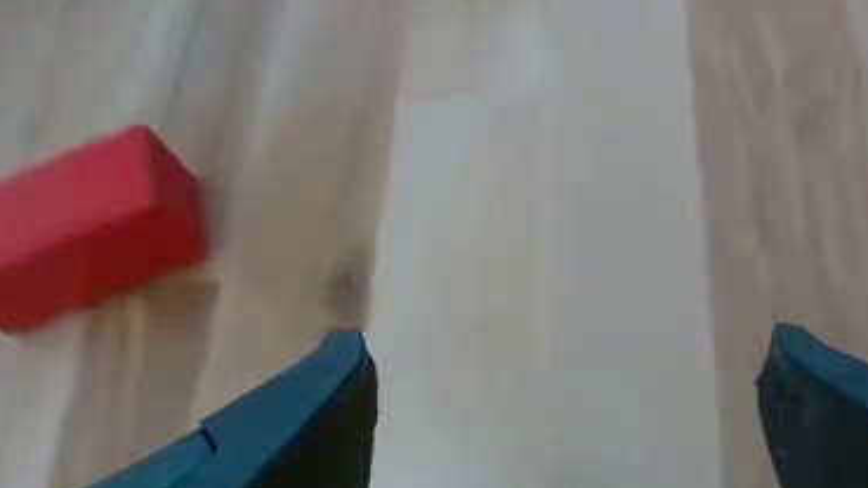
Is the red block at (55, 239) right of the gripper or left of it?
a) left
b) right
a)
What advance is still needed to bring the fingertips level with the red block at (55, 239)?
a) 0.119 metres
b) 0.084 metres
b)
